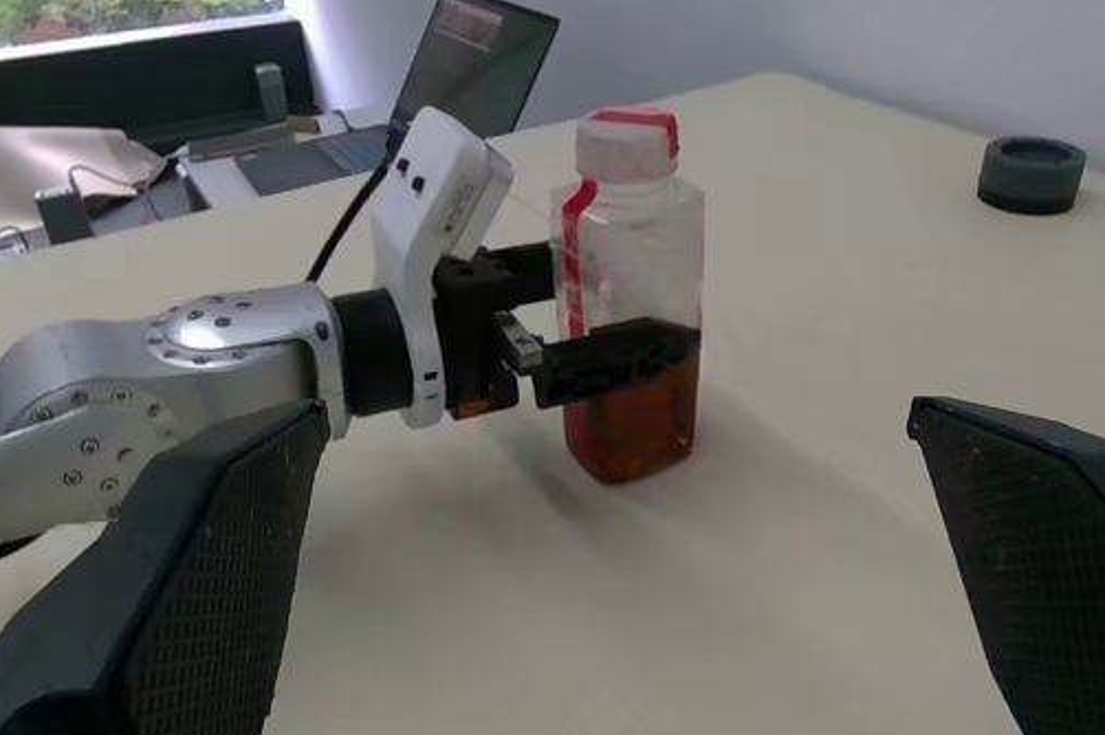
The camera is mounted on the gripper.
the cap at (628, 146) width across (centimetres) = 3.8
